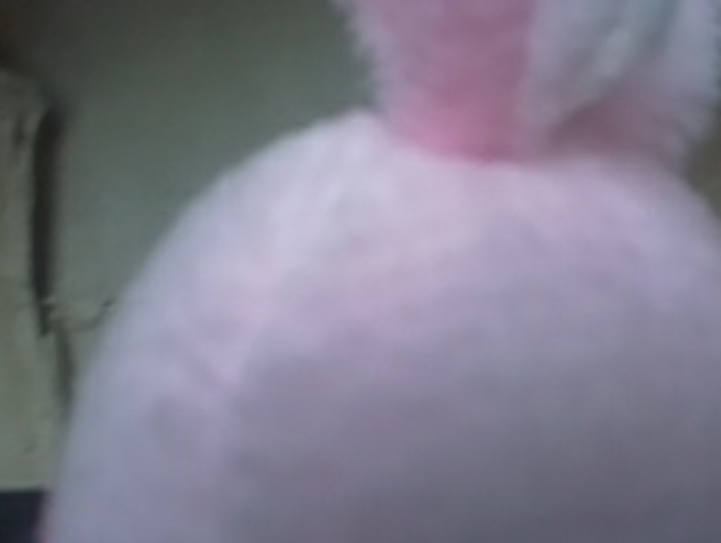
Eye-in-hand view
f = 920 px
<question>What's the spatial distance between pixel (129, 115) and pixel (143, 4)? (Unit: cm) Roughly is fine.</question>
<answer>About 2 centimeters.</answer>
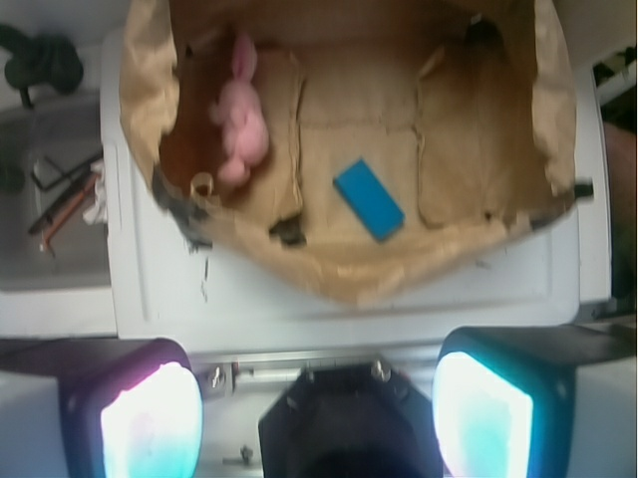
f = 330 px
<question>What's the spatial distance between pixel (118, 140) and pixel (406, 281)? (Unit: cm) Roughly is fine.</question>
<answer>About 28 centimeters.</answer>
